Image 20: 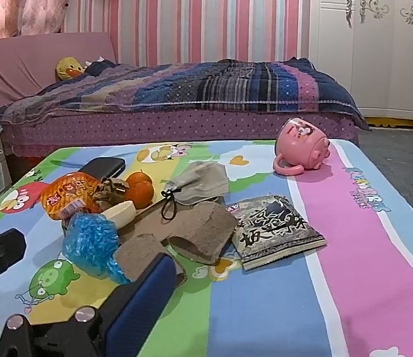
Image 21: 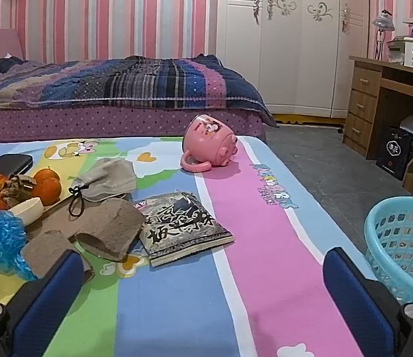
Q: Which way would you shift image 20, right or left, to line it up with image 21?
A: left
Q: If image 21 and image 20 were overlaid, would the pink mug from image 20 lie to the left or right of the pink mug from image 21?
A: right
